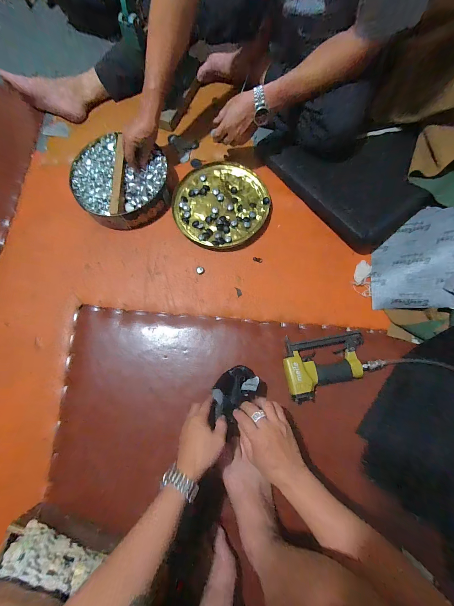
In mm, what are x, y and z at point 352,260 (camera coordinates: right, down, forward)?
(328, -112, 644)

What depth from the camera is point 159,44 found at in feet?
1.705

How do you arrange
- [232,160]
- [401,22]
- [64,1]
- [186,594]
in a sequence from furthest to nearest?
1. [64,1]
2. [232,160]
3. [401,22]
4. [186,594]

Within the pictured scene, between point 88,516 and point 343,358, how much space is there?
63.8cm

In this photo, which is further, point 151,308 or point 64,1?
point 64,1

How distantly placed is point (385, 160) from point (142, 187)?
2.073 ft

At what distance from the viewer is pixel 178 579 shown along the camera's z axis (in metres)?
0.453

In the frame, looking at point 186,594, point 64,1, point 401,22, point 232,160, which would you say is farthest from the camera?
point 64,1

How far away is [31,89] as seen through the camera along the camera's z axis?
69.4 centimetres

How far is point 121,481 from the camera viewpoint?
539mm

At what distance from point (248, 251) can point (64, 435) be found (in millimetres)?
617

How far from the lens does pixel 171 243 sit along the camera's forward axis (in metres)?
0.664

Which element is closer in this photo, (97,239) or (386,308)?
(386,308)

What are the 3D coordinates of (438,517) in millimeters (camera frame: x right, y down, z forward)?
(433, 439, 506)

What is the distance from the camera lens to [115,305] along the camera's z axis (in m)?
0.643

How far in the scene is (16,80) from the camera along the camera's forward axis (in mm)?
675

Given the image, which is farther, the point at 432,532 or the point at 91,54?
the point at 91,54

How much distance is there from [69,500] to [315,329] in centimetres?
66.1

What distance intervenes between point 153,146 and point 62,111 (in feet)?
1.147

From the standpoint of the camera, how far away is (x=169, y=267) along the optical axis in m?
0.653

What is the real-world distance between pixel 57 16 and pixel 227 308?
1.173m

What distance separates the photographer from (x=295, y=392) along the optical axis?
537 mm

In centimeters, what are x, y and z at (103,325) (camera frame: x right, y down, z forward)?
(-31.6, 5.7, 63.1)
